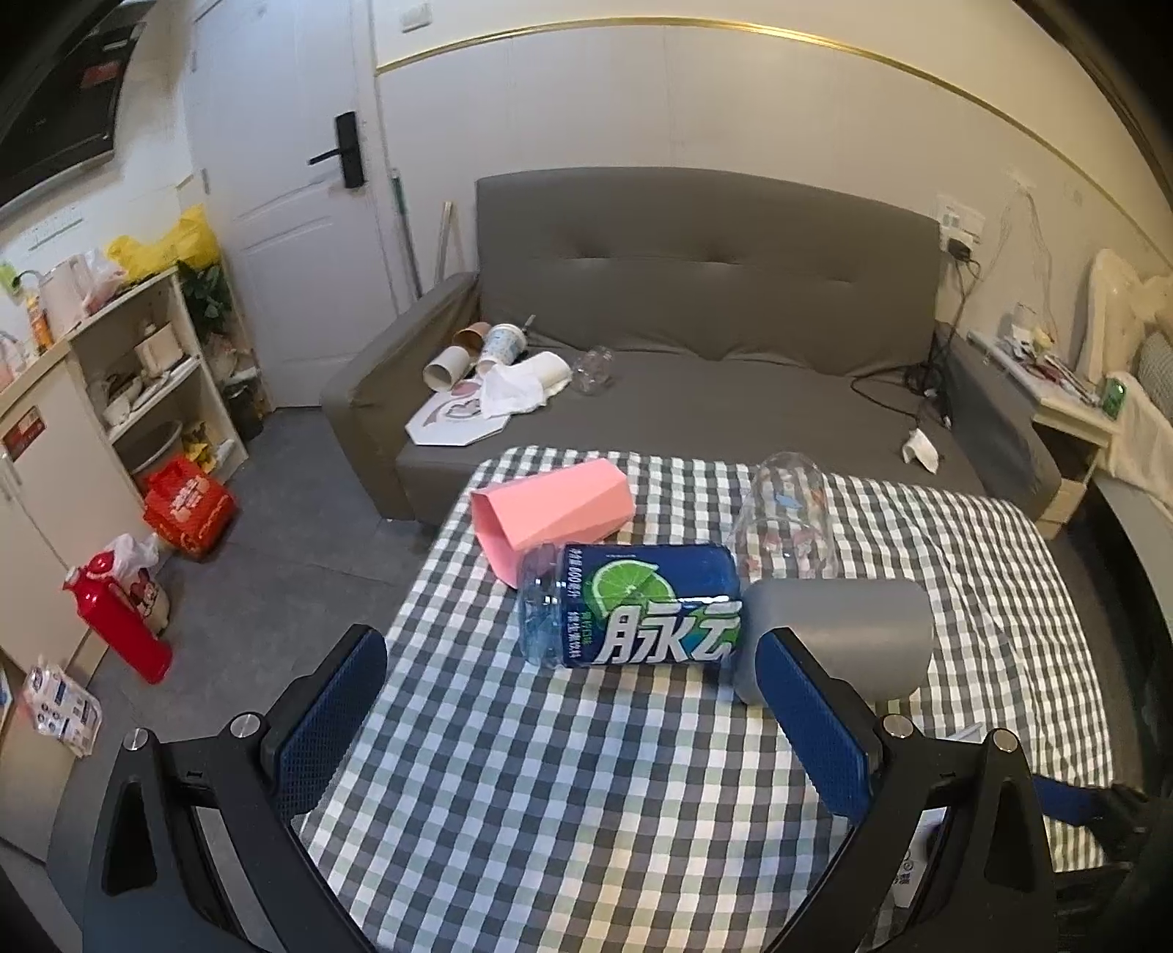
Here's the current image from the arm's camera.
Q1. A gripper starting at the camera moves straight at a fixed speed. Which of the white paper cup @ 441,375 or the blue-labelled bottle @ 588,603 takes less time to reach?
A1. the blue-labelled bottle

Q2. After exchanging the positions of the blue-labelled bottle @ 588,603 and the white paper cup, would the camera see the white paper cup as the more distant of the two?
A2. no

Q3. Viewed upside down, would the blue-labelled bottle @ 588,603 look lower in the photo than the white paper cup?
A3. no

